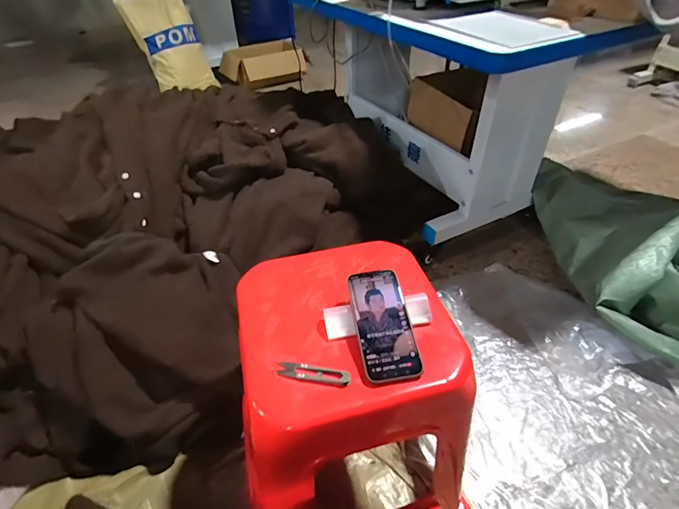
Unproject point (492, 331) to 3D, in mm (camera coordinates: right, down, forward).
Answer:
(459, 230, 1188)

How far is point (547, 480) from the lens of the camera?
88.6 centimetres

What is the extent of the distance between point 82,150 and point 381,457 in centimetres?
107.4

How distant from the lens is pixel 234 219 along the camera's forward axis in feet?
3.38

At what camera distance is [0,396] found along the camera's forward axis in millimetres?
845

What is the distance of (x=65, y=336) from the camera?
818mm

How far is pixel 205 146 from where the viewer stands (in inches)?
41.87

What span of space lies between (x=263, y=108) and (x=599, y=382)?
1217 millimetres

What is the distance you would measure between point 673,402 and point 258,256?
1126mm

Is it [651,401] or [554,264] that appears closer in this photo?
[651,401]

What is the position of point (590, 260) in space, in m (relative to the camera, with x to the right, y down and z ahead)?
(0.706, 0.017, 1.111)

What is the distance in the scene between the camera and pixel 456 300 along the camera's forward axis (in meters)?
1.24

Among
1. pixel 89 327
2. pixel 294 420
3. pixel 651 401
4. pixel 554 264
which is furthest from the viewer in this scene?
pixel 554 264

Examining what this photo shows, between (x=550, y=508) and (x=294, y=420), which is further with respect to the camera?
(x=550, y=508)

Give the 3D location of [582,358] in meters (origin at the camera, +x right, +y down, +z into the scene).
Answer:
(0.656, 0.281, 1.071)

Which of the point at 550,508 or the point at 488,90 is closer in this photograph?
the point at 550,508

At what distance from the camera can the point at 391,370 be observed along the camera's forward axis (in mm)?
504

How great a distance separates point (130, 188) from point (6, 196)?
0.29m

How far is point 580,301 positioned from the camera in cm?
122.3

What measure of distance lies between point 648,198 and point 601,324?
644mm

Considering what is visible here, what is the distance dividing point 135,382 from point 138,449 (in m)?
0.16

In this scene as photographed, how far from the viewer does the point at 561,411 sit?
1.01 meters

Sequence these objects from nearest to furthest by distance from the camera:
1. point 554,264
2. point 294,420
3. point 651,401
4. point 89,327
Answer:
point 294,420, point 89,327, point 651,401, point 554,264
